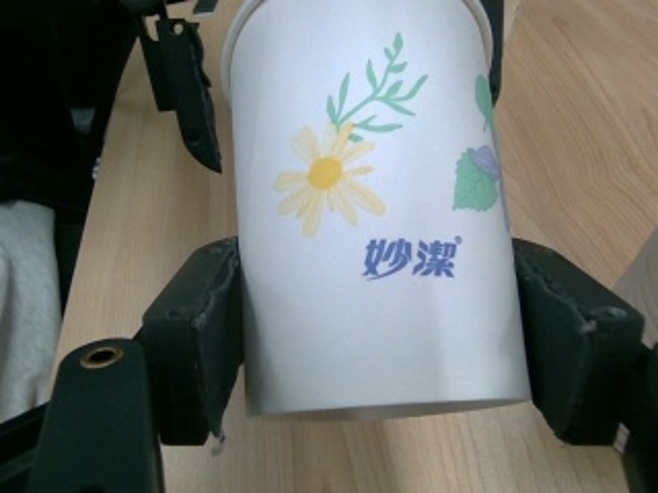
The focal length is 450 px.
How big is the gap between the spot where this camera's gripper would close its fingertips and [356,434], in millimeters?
101

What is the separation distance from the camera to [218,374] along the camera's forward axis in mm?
74

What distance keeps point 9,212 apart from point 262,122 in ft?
0.993

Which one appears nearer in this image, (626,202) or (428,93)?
(428,93)

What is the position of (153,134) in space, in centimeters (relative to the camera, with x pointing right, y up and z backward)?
(-12.7, 8.1, -32.3)

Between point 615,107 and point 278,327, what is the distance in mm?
290

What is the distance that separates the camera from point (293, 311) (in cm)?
7.4

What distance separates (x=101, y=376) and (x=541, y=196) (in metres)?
0.237

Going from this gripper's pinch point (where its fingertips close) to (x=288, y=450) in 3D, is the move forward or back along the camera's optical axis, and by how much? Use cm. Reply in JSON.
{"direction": "forward", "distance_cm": 7.2}

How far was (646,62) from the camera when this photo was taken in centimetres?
29.4

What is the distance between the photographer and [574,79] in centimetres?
29.4

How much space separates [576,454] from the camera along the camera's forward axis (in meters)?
0.168

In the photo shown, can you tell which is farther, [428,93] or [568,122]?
[568,122]

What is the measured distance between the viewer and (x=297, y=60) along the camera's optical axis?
0.079 meters

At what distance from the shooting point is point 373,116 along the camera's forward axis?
0.075 m

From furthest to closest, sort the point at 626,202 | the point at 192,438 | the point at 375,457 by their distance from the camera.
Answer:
the point at 626,202
the point at 375,457
the point at 192,438

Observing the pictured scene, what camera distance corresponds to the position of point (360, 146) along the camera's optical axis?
75 mm

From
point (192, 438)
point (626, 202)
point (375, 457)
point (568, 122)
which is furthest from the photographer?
point (568, 122)

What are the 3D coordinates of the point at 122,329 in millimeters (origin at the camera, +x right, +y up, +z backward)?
(-106, -43, -230)

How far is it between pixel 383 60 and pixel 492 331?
0.161 feet

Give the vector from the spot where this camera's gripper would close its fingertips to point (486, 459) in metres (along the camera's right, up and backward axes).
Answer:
(0.051, -0.076, -0.059)

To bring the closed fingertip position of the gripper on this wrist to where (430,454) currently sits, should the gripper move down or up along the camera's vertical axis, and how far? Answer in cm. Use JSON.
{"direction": "down", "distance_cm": 7.6}

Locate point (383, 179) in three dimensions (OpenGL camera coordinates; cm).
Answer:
(0.9, 1.1, -7.4)

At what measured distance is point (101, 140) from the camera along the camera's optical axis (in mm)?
380

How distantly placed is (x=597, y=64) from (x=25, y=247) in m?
0.395

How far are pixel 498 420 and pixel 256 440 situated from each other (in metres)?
0.100

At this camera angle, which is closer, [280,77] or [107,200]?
[280,77]
